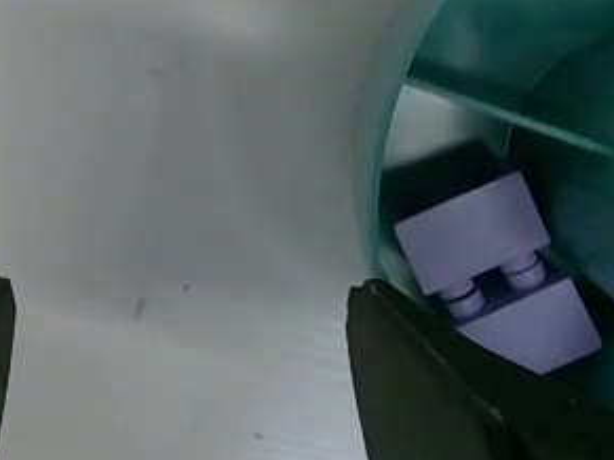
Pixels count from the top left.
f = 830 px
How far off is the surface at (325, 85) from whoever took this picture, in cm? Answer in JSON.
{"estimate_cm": 25}
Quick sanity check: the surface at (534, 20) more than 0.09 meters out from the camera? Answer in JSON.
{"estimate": true}
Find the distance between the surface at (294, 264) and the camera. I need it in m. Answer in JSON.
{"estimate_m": 0.26}
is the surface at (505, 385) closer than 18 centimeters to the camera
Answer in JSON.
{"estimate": true}
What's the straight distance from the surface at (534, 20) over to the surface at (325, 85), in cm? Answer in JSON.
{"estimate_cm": 6}
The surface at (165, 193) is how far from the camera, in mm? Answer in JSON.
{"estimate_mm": 256}
